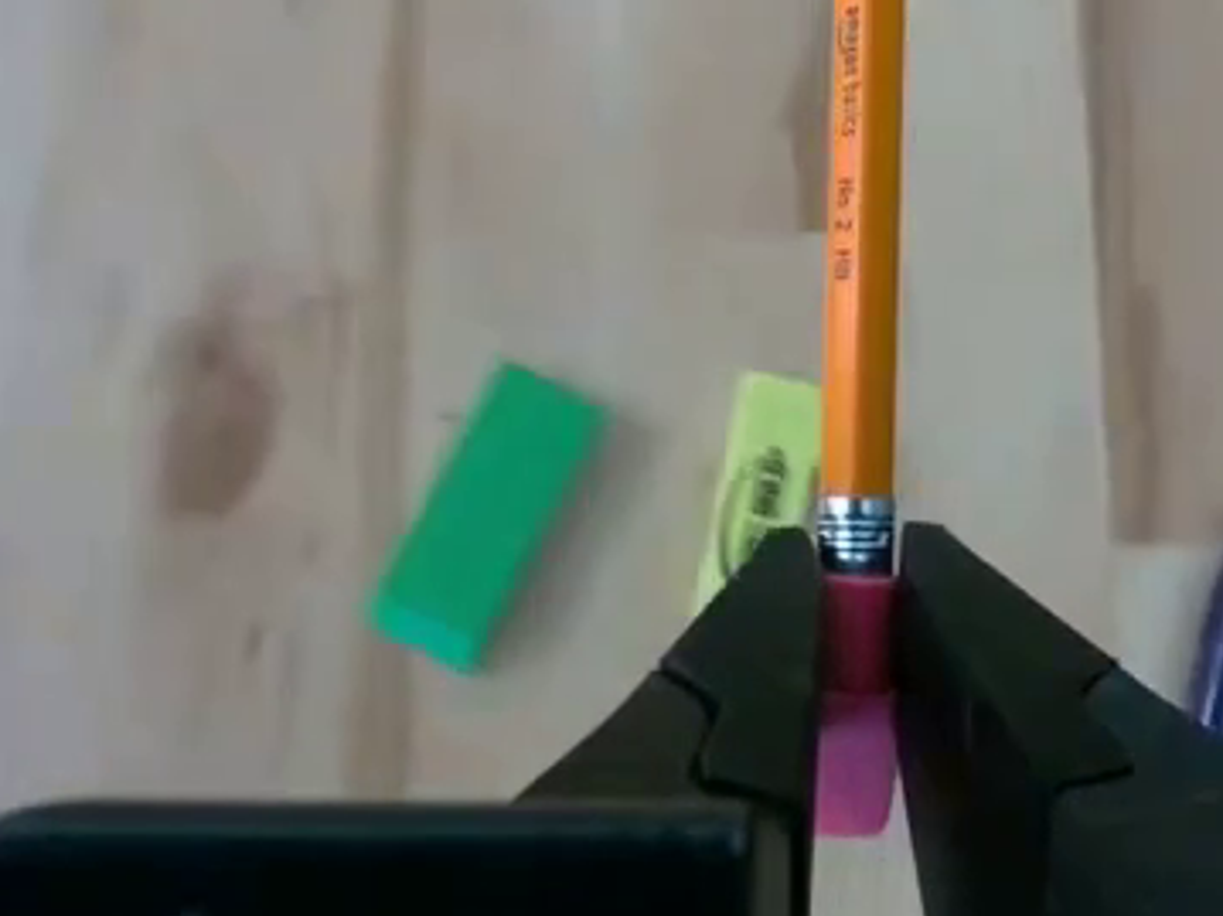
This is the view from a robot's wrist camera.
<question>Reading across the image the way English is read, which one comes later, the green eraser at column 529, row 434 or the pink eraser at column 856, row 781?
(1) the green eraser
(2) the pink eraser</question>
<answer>2</answer>
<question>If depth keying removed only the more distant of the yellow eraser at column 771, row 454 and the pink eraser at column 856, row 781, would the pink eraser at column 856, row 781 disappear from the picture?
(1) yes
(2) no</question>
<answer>2</answer>
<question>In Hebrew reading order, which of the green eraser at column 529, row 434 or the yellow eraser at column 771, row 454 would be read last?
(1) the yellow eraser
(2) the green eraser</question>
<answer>2</answer>
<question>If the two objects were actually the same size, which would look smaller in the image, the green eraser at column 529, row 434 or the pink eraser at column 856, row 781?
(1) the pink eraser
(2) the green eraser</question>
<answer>2</answer>
